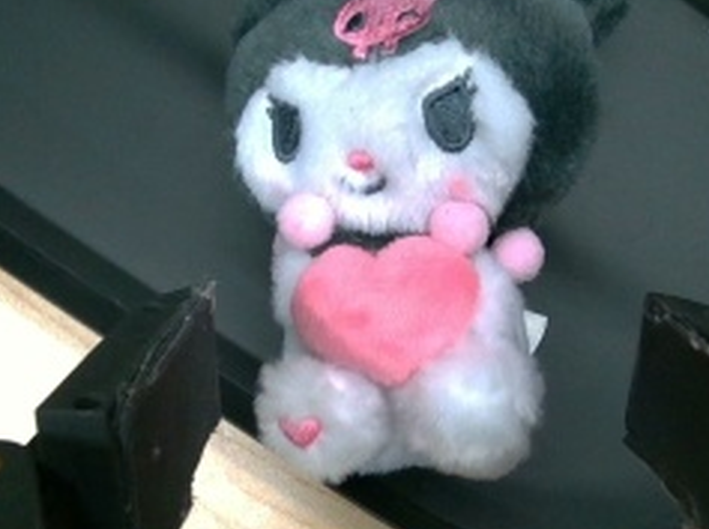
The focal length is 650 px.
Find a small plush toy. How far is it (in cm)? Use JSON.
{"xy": [411, 100], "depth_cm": 11.2}
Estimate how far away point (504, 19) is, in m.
0.11
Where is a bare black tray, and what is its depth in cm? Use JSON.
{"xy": [4, 76], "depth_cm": 16.3}
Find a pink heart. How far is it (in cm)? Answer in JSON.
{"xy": [381, 303], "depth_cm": 10.6}
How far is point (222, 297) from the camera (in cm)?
15.9
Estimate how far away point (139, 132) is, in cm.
16.2
